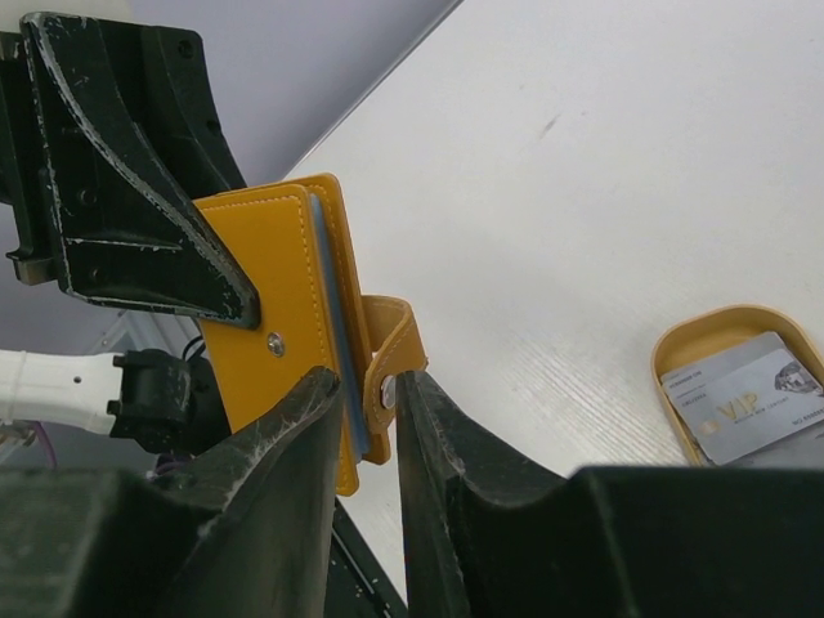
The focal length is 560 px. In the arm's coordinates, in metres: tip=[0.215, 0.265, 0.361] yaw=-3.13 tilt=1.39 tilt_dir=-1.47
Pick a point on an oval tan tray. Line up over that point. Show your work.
Oval tan tray: at (731, 325)
Where the gripper would land: (585, 525)
Error right in the image ≈ 0.134 m
Error up in the image ≈ 0.133 m
Image right, in the arm's axes = (cos(yaw), sin(yaw)) = (cos(-3.13), sin(-3.13)) = (-1.000, -0.012)
Image up, in the arm's axes = (-sin(yaw), cos(yaw)) = (0.012, -1.000)
Move = error right × image right + error up × image up = 0.134 × (-1.000, -0.012) + 0.133 × (0.012, -1.000) = (-0.132, -0.135) m
New position = tip + move = (0.215, 0.265) + (-0.132, -0.135) = (0.083, 0.130) m
Distance to move = √((-0.132)² + (-0.135)²) = 0.189 m
Lined up before the move (within 0.02 m)? 0.189 ≥ 0.02, so no
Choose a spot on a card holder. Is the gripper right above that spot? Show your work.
Card holder: at (262, 219)
Where the gripper would land: (585, 525)
Error right in the image ≈ -0.033 m
Error up in the image ≈ 0.055 m
Image right, in the arm's axes = (cos(yaw), sin(yaw)) = (cos(-3.13), sin(-3.13)) = (-1.000, -0.012)
Image up, in the arm's axes = (-sin(yaw), cos(yaw)) = (0.012, -1.000)
Move = error right × image right + error up × image up = -0.033 × (-1.000, -0.012) + 0.055 × (0.012, -1.000) = (0.034, -0.055) m
New position = tip + move = (0.215, 0.265) + (0.034, -0.055) = (0.249, 0.210) m
Distance to move = √(0.034² + (-0.055)²) = 0.065 m
Lined up (within 0.02 m)? 0.065 ≥ 0.02, so no
